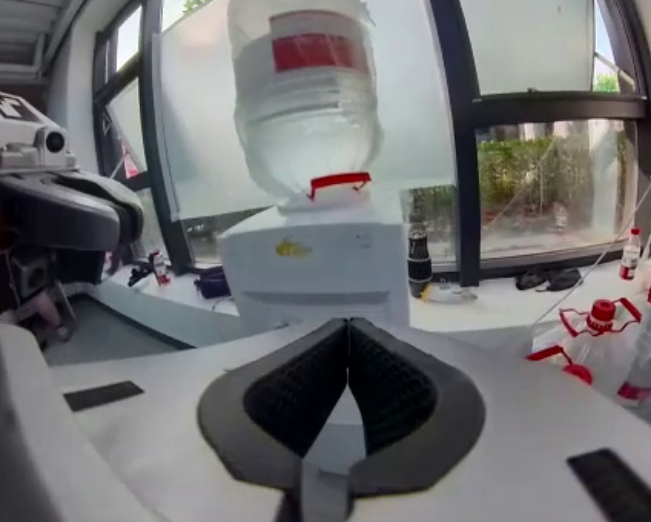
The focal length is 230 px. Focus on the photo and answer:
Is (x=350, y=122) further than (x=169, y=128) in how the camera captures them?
No

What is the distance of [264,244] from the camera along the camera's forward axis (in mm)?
348

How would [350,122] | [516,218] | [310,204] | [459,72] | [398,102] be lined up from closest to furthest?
[350,122]
[310,204]
[459,72]
[398,102]
[516,218]

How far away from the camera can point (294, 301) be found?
394 mm

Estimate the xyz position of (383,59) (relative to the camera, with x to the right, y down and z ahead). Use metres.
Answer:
(0.211, -0.761, 0.653)

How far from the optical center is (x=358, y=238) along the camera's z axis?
11.97 inches

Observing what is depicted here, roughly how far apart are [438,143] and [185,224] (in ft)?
5.044

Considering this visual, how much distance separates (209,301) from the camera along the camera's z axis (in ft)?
3.523

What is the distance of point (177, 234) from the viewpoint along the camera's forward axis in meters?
1.420

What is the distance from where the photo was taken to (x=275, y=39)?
0.244 metres

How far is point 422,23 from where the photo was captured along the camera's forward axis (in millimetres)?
540

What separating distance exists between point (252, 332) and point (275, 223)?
0.741ft

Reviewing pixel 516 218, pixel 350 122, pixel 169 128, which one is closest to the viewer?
pixel 350 122

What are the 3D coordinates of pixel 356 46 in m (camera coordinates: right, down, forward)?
(0.045, -0.341, 0.271)

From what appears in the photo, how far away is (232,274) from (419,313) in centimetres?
63.5

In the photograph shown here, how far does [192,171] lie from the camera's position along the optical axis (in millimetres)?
1201

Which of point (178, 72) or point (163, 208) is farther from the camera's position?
point (163, 208)

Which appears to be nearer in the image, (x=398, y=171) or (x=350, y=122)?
(x=350, y=122)

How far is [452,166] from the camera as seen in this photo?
2.434 ft

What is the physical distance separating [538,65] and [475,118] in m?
0.540

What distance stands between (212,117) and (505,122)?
1345 mm

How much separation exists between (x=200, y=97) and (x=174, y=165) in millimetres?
459

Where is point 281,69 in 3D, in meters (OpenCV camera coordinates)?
(-0.071, -0.273, 0.264)
